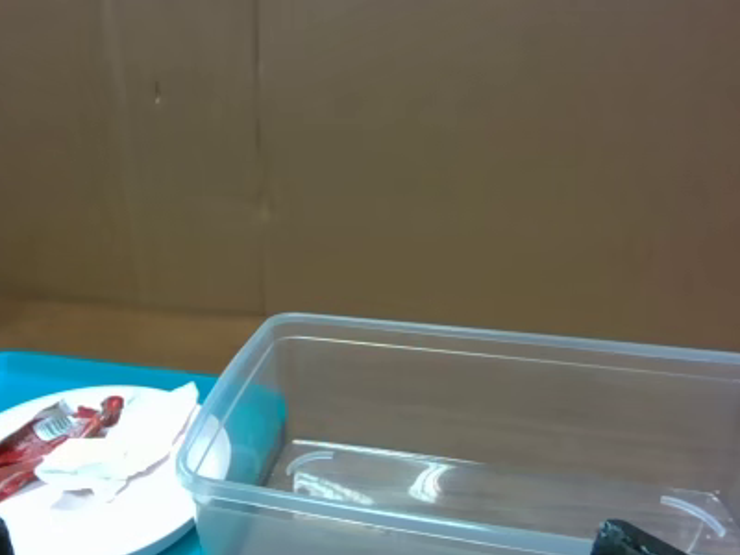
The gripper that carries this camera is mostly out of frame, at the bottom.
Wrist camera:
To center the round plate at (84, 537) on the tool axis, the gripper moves 4.9 in to the left and 7.1 in down.
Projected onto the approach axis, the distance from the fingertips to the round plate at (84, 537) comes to 7.5 in.
